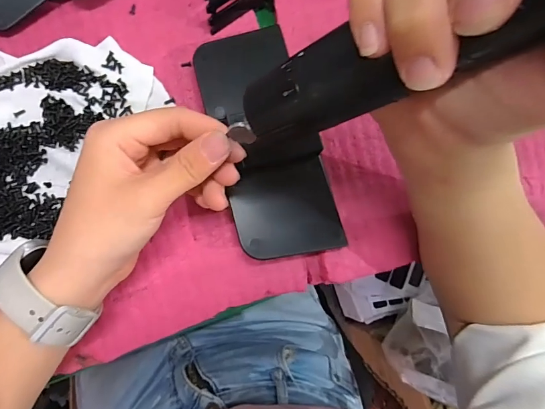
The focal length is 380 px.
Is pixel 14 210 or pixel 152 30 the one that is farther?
pixel 152 30

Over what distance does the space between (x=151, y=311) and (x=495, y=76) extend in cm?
22.7

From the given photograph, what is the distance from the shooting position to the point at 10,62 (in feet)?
0.779

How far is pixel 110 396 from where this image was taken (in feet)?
1.490

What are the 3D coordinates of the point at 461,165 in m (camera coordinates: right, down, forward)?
(0.079, -0.017, 0.177)

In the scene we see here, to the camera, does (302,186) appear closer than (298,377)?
Yes

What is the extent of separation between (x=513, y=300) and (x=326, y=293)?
883 millimetres

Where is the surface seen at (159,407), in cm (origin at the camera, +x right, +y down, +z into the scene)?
(-11.8, 21.0, 38.6)

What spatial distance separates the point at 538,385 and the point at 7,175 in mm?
351

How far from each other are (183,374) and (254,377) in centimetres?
7.4

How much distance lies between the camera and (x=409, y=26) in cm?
11.1

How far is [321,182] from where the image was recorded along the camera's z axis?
270mm

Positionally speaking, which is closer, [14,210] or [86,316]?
[86,316]

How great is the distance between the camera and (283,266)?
27.8 cm

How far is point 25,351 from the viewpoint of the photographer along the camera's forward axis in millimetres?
192

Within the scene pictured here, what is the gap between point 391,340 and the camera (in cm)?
85.9

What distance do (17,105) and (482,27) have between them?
0.898ft

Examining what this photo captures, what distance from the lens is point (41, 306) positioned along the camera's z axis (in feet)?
0.586

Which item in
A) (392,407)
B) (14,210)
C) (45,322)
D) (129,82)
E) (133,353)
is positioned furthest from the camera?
(392,407)

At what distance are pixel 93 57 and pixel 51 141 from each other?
69mm

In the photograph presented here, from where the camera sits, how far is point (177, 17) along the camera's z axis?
0.902 ft

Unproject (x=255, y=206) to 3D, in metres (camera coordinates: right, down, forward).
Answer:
(-0.013, 0.001, 0.259)

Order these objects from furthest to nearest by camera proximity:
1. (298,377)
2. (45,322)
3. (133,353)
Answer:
(133,353) > (298,377) > (45,322)
